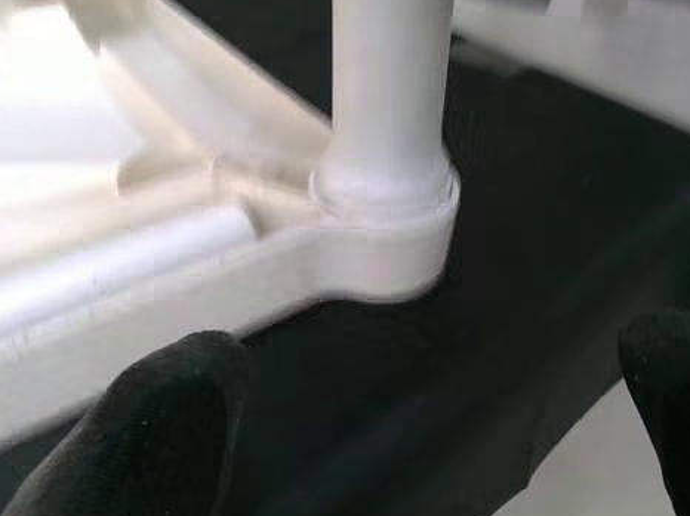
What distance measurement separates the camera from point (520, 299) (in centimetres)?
23.8

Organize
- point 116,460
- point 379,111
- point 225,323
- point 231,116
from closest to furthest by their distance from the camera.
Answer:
1. point 116,460
2. point 379,111
3. point 225,323
4. point 231,116

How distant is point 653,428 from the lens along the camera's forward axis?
0.284 feet

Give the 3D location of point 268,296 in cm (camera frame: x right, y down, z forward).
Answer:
(-2.7, 1.4, 22.3)

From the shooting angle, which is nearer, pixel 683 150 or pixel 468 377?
pixel 468 377

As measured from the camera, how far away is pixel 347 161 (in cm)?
20.1

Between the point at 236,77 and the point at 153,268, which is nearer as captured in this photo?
the point at 153,268

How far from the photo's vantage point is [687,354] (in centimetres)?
7.9

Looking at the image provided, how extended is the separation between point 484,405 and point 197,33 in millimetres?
256

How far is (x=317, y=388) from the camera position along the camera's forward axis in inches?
8.26

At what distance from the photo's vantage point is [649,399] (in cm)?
8.7

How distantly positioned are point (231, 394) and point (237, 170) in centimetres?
16.0

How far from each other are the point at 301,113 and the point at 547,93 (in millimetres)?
184

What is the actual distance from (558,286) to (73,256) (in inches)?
7.20

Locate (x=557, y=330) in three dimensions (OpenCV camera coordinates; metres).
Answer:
(0.083, 0.029, 0.232)

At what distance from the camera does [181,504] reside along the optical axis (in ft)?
0.24

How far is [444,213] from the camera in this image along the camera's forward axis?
0.21m

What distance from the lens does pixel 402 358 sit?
0.22m

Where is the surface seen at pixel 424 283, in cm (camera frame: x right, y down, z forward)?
(3.0, 1.0, 23.0)

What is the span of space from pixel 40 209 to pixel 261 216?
9.3 centimetres

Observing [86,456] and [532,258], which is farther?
[532,258]

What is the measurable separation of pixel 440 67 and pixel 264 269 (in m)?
0.09

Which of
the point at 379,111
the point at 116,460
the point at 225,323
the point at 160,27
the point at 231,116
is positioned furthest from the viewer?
the point at 160,27
